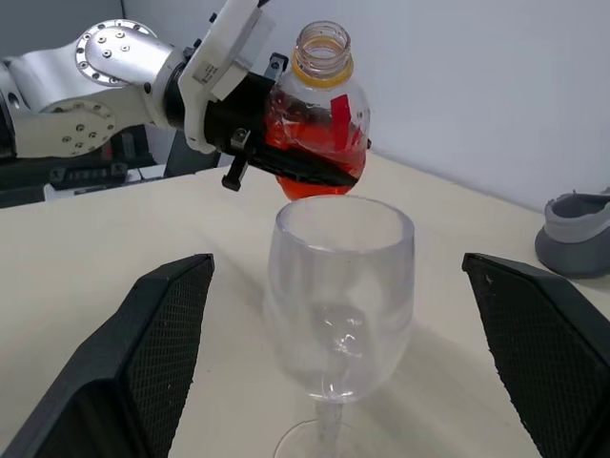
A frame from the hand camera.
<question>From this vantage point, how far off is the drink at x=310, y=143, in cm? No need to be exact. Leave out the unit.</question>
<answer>22</answer>
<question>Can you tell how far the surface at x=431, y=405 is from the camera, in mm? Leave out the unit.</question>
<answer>279</answer>
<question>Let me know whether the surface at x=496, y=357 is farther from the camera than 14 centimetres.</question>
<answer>No.</answer>
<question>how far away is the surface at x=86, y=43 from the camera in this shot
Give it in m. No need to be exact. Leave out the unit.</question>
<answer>0.24</answer>
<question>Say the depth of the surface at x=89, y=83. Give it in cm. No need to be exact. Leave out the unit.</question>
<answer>24</answer>
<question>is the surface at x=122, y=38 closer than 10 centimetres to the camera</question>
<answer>No.</answer>
